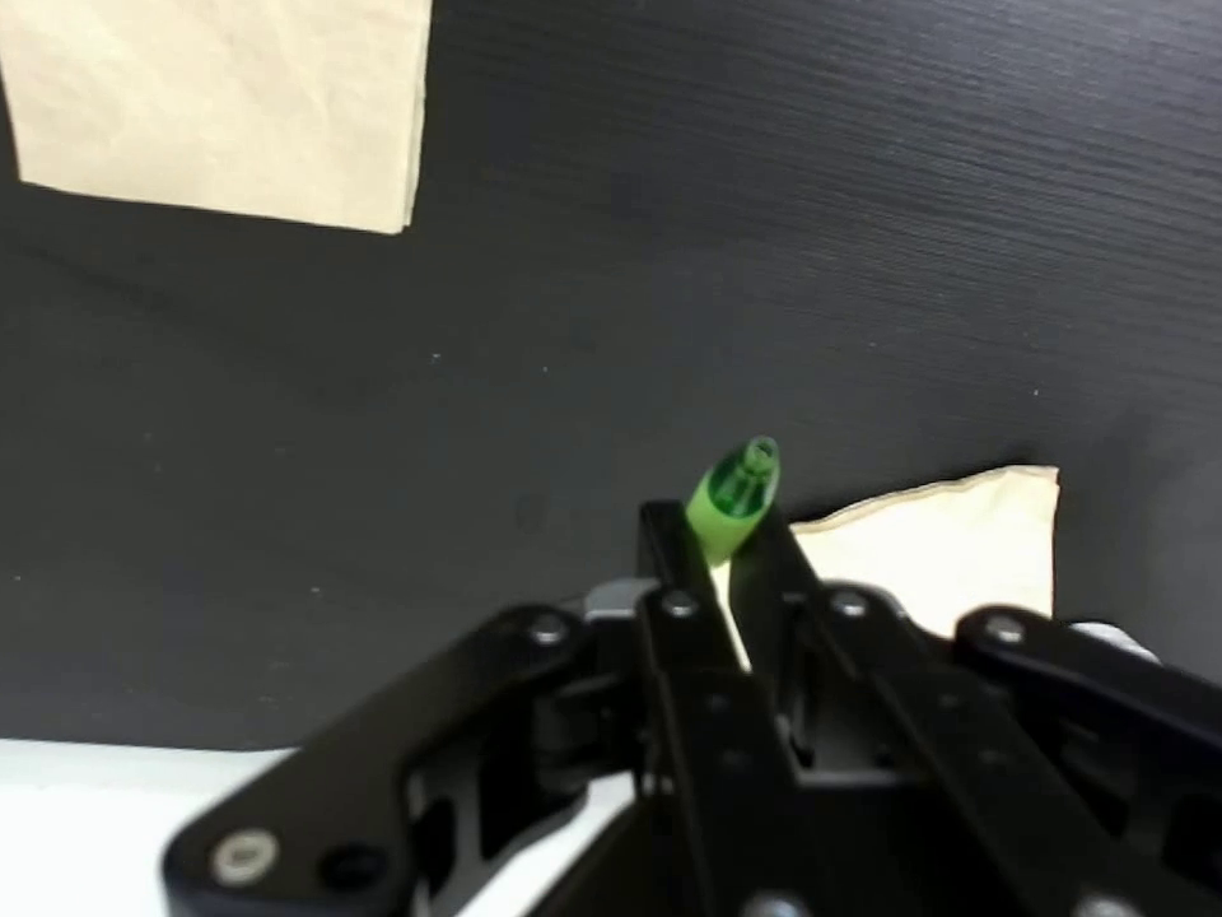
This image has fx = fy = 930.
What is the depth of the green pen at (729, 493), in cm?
15.1
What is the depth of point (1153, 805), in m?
0.104
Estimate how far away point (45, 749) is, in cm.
41.3
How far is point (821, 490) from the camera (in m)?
0.360
